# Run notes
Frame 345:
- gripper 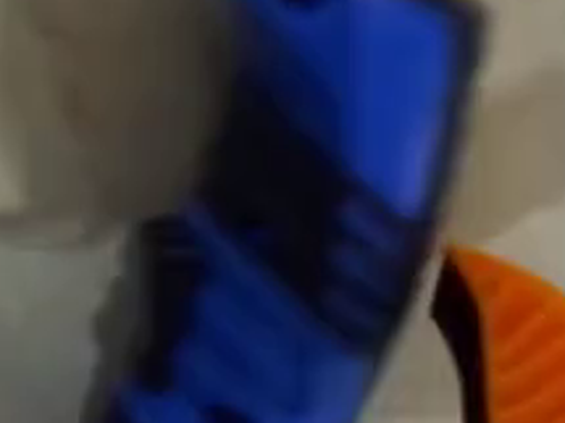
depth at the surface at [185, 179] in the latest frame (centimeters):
23
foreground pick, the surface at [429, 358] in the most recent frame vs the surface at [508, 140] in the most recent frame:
surface at [508, 140] in the most recent frame
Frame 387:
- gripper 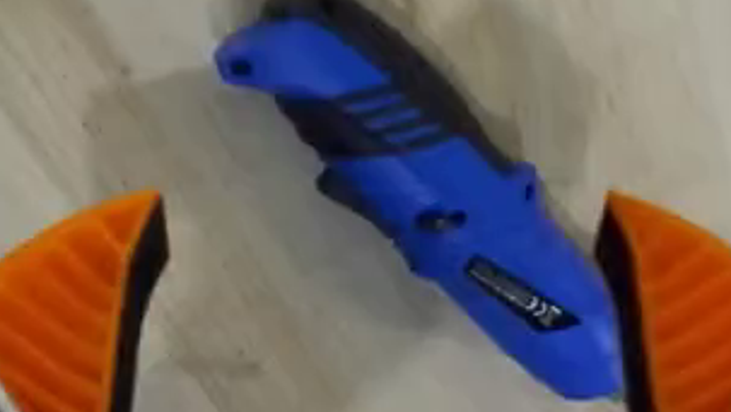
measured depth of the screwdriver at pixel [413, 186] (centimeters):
30
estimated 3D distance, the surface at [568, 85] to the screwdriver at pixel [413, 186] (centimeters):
9
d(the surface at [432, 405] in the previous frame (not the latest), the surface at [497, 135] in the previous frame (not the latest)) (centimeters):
10
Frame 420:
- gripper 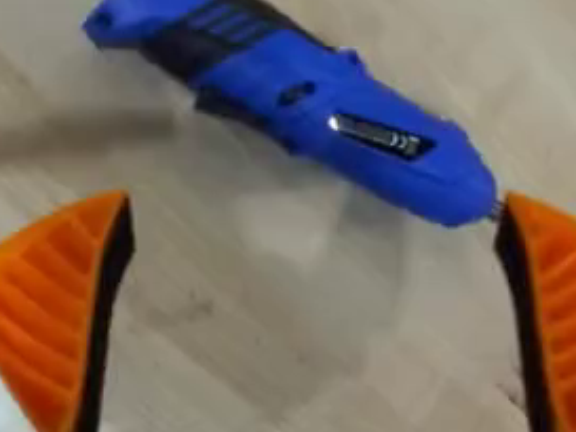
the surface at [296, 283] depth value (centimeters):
29
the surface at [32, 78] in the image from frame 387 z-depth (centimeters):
30
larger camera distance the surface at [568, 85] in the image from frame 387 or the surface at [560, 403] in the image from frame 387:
surface at [560, 403] in the image from frame 387
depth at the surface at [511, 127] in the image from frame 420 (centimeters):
30
